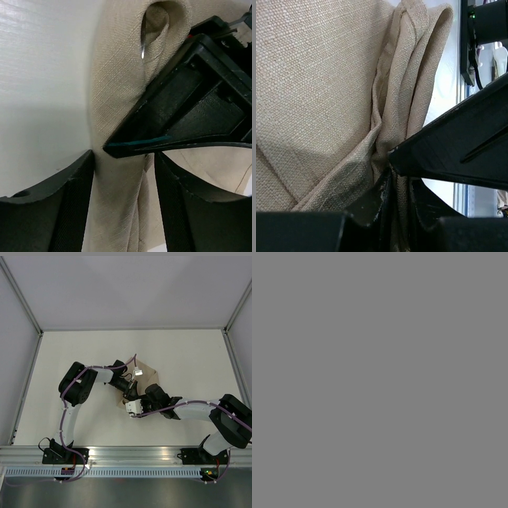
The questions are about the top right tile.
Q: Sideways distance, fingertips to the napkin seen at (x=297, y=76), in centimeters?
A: left by 4.2
